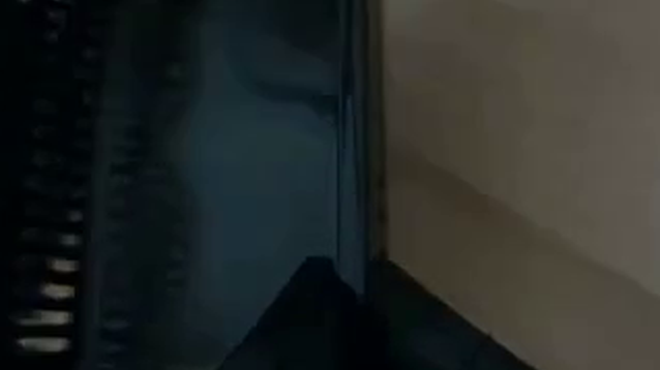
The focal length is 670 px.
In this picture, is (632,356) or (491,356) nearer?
(491,356)

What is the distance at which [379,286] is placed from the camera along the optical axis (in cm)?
9.2

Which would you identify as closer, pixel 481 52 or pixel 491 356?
pixel 491 356

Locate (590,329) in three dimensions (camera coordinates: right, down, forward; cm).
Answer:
(6.1, 3.4, 16.0)

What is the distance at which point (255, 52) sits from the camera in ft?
0.585

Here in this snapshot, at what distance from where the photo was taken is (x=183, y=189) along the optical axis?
0.174 m

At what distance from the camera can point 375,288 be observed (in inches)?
3.63

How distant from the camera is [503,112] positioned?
19.0 centimetres

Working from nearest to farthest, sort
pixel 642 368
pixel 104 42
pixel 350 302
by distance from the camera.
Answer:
pixel 350 302 < pixel 642 368 < pixel 104 42

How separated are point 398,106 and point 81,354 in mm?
119

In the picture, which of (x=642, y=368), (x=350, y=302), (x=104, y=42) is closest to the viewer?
(x=350, y=302)

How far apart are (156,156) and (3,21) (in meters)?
0.052

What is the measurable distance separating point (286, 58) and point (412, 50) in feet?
0.192

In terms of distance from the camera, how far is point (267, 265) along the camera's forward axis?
16.1 cm

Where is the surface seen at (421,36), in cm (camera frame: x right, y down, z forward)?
(2.9, -4.8, 21.7)

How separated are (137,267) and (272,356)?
0.361 ft

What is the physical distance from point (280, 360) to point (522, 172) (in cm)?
12.8

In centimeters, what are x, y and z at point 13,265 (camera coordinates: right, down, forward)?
(-7.7, 2.0, 15.9)

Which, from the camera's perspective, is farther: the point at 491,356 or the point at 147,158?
the point at 147,158

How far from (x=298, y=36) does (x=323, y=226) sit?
5.2 cm

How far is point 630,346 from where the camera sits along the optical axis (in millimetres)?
154

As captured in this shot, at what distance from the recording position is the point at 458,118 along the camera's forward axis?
200mm

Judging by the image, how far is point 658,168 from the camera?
159mm
